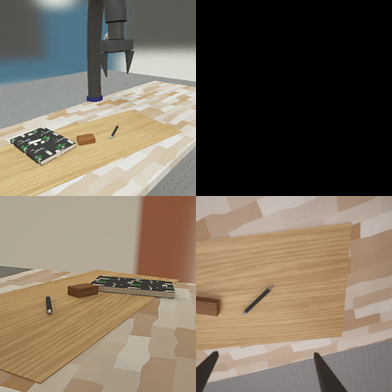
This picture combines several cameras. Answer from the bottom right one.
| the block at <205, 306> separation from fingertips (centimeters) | 23.7 |
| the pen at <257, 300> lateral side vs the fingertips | left |
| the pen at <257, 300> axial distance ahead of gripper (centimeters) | 18.8 |
